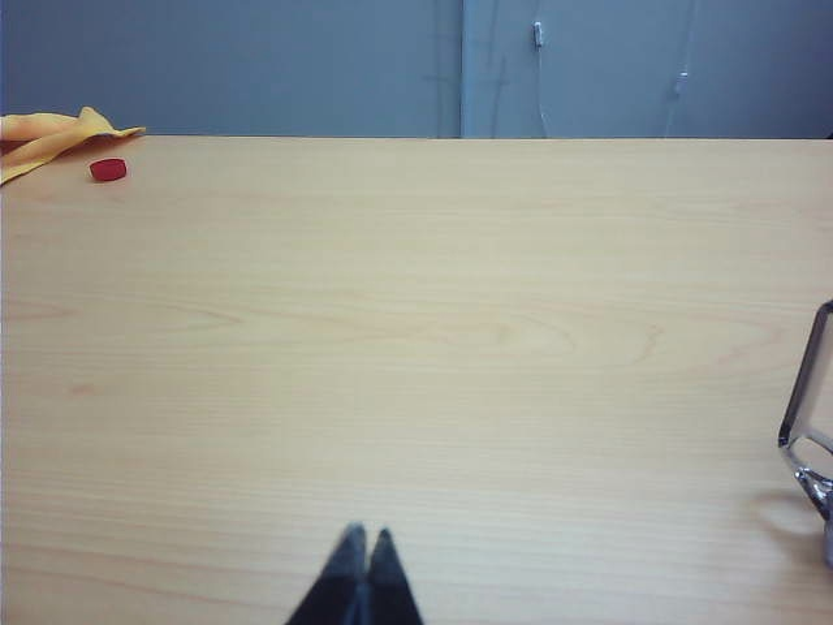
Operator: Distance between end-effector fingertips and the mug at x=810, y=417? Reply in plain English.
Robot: The gap from the gripper tips to the mug at x=810, y=417 is around 22.9 centimetres.
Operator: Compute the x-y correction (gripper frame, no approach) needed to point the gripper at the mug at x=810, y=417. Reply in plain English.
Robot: To center the mug at x=810, y=417 on the tool axis, the gripper moves 16.8 centimetres to the right and 7.9 centimetres down.
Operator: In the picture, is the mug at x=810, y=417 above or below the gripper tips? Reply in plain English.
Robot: The mug at x=810, y=417 appears above the gripper tips in the picture.
